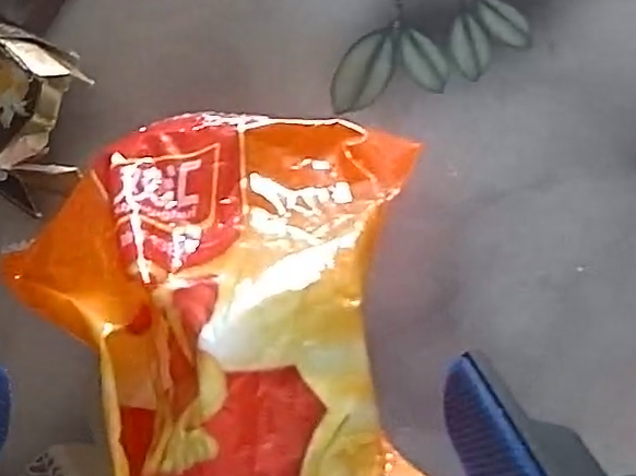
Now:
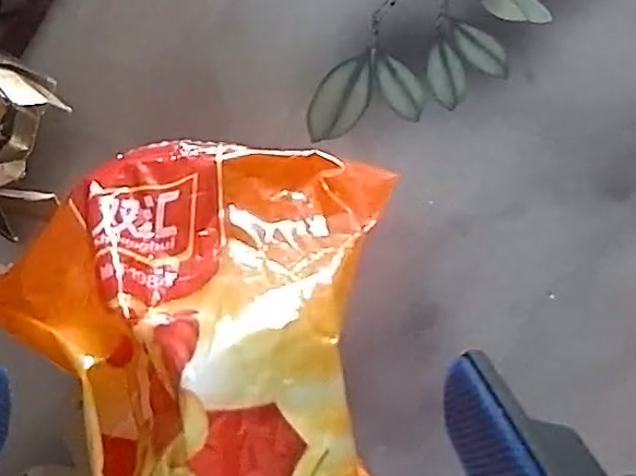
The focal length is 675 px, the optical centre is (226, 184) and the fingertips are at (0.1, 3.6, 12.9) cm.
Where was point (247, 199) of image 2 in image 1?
[269, 167]
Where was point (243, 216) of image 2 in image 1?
[265, 184]
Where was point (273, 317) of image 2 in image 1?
[294, 279]
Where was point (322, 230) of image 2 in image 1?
[346, 197]
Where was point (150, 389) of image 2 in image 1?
[169, 357]
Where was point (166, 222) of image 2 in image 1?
[188, 190]
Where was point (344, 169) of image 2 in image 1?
[367, 138]
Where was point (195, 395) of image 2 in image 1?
[213, 357]
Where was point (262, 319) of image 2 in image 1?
[283, 281]
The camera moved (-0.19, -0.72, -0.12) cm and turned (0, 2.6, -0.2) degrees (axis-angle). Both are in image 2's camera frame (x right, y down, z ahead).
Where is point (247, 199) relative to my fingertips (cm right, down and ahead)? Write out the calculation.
Same point in image 1: (269, 167)
Lens distortion: small
Without the rotation = (269, 167) rotated by (0, -2.6, 0.2) degrees = (238, 167)
Parallax in y = 167 - 199 = -32 px
Pixels from centre = 167 - 184 = -17 px
Depth = (focal length * move down - pixels from centre * move ahead) / parallax = (675 * (-0.72) - (-17) * (-0.12)) / (-32) = (-486 - 2.04) / (-32) = -488.04 / (-32) = 15.3 cm
Right of the camera = (x - centre x) * depth / focal length = (247 - 226) * 15.3 / 675 = 0.5 cm
Down from the camera = (y - centre y) * depth / focal length = (199 - 184) * 15.3 / 675 = 0.3 cm
Offset = (right, down, depth) - fingertips = (0.5, 0.3, 15.3) - (0.1, 3.6, 12.9) = (0.4, -3.3, 2.4) cm
Would closing now pinch that exact spot? no
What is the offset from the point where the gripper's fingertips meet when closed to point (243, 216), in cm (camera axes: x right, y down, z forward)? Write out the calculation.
Same point in image 1: (265, 184)
Lens distortion: small
Without the rotation = (265, 184) rotated by (0, -2.6, 0.2) degrees = (234, 184)
Parallax in y = 184 - 216 = -32 px
Pixels from centre = 184 - 184 = 0 px
Depth = (focal length * move down - pixels from centre * move ahead) / parallax = (675 * (-0.72) - 0 * (-0.12)) / (-32) = (-486 - 0) / (-32) = -486 / (-32) = 15.2 cm
Right of the camera = (x - centre x) * depth / focal length = (243 - 226) * 15.2 / 675 = 0.4 cm
Down from the camera = (y - centre y) * depth / focal length = (216 - 184) * 15.2 / 675 = 0.7 cm
Offset = (right, down, depth) - fingertips = (0.4, 0.7, 15.2) - (0.1, 3.6, 12.9) = (0.3, -2.9, 2.3) cm
Would closing now pinch that exact spot? no
